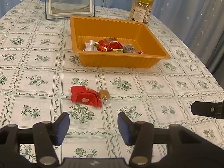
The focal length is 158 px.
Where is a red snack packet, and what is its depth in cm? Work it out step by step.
Location: (85, 96)
Endpoints: (71, 92), (99, 98)
Size in the image = sqrt((99 - 71)^2 + (98 - 92)^2) = 29 px
Physical size: about 5.9 cm
Distance = focal length * physical size / size in the image = 158 * 5.9 / 29 = 32.1 cm
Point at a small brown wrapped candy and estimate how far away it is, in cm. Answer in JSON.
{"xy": [103, 94], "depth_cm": 32.8}
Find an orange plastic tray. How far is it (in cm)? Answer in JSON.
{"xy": [149, 34], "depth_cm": 49.0}
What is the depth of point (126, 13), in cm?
81.2
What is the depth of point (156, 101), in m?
0.351
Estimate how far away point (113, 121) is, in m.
0.298
